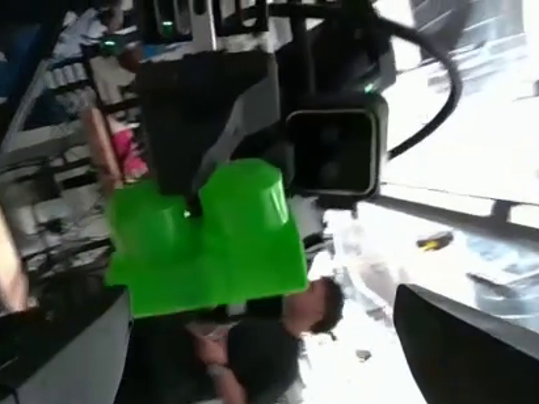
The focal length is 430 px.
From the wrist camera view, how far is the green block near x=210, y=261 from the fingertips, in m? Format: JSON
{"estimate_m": 0.029}

